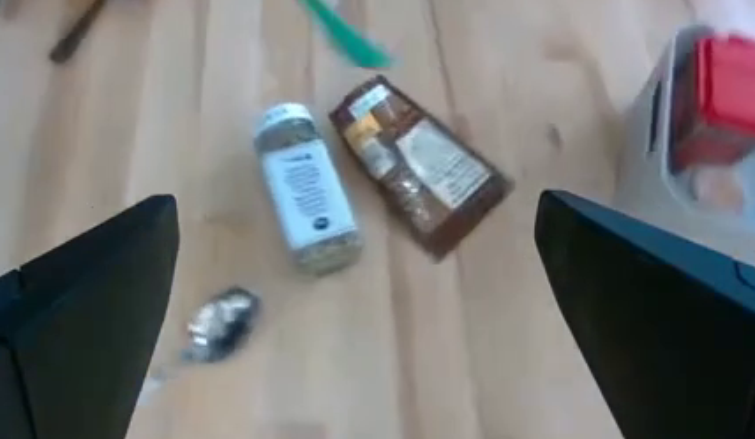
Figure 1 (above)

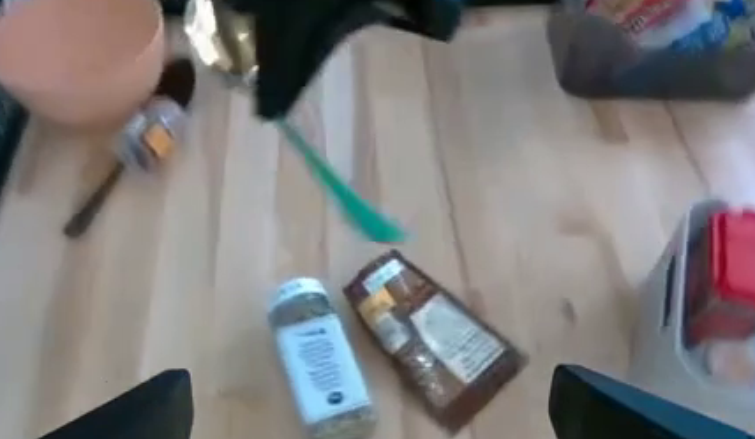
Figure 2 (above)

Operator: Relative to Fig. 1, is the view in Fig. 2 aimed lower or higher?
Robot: higher
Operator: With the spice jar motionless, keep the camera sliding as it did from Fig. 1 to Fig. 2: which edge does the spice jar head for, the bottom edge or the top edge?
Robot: the bottom edge
